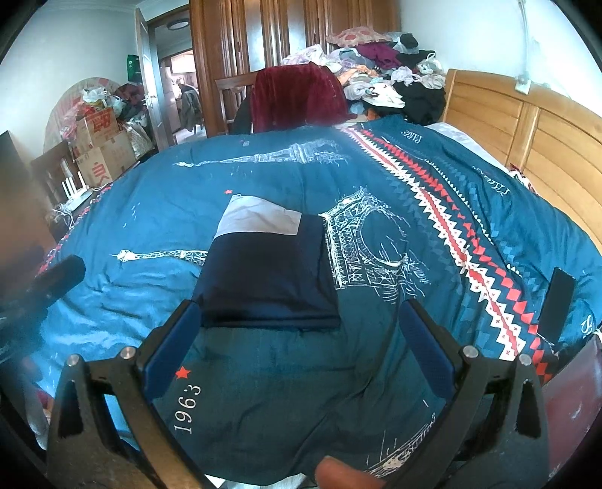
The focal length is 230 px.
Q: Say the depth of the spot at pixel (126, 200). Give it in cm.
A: 69.6 cm
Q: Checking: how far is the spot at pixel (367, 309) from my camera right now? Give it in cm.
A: 35.4 cm
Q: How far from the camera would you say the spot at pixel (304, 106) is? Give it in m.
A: 1.374 m
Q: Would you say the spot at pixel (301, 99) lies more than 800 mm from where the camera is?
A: yes
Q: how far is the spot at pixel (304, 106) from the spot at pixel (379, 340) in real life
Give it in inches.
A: 59.0 in
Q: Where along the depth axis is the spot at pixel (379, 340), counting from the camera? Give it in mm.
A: 311 mm
